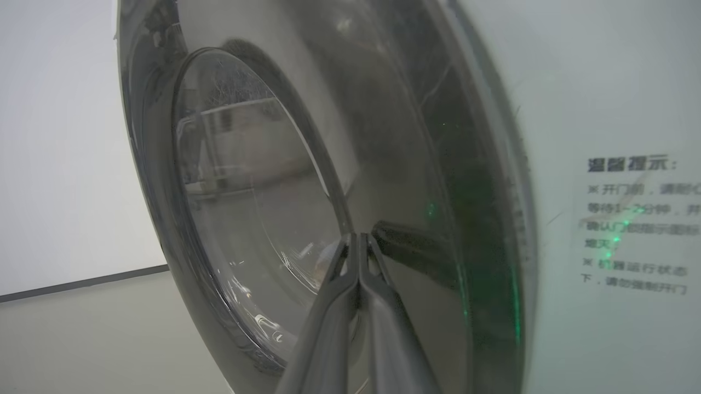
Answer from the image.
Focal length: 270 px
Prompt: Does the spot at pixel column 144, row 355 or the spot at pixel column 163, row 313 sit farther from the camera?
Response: Measured from the camera, the farther of the spot at pixel column 144, row 355 and the spot at pixel column 163, row 313 is the spot at pixel column 163, row 313.

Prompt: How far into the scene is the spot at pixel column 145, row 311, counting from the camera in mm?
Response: The camera is separated from the spot at pixel column 145, row 311 by 970 millimeters.

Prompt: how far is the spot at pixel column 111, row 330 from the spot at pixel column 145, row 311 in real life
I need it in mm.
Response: The spot at pixel column 145, row 311 and the spot at pixel column 111, row 330 are 118 millimeters apart.

